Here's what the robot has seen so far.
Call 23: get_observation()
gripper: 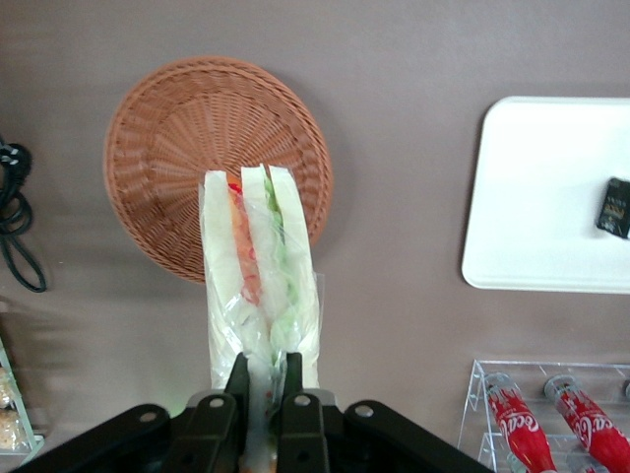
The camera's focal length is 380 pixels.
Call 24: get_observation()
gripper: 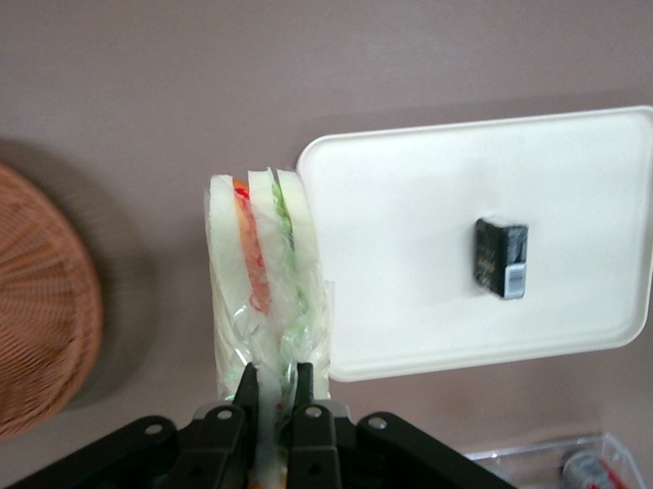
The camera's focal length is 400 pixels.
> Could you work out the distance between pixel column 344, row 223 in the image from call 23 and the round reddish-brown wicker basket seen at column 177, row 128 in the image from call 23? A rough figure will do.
260 mm.
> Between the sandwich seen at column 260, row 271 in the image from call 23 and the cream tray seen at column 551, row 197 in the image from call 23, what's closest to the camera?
The sandwich.
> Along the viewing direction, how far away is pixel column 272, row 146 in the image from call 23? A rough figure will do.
505 mm.
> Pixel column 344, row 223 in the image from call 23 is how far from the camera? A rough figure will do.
553 mm.
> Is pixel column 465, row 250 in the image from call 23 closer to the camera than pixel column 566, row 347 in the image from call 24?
No.
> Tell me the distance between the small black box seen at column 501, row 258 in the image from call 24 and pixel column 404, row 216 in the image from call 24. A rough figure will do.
102 mm.
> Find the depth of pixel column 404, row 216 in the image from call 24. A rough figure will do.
410 mm.
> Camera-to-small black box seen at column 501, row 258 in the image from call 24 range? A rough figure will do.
380 mm.
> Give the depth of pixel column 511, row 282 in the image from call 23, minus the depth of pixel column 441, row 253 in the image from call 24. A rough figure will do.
145 mm.
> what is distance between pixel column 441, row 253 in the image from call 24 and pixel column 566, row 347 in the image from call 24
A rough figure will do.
201 mm.
